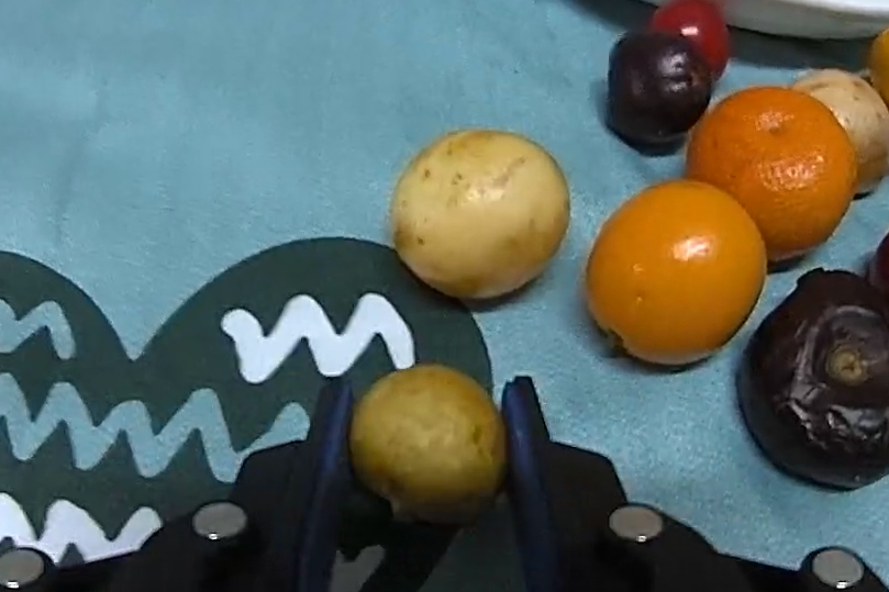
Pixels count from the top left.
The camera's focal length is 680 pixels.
Horizontally in the camera view, the space between the larger yellow fruit at (479,212) and the dark wrinkled fruit at (831,395) lies on which side of the dark wrinkled fruit at (831,395), right or left? left
Someone faces the lens and wants the small yellow fruit at (429,443). Starting from the dark wrinkled fruit at (831,395), which way should they reach, their right or left? right
Scanning this photo from top to bottom, which do you reach first, the larger yellow fruit at (479,212) or the small yellow fruit at (429,443)? the larger yellow fruit
Suppose the image is a map with north at the top. Is the small yellow fruit at (429,443) north of the larger yellow fruit at (479,212)? no
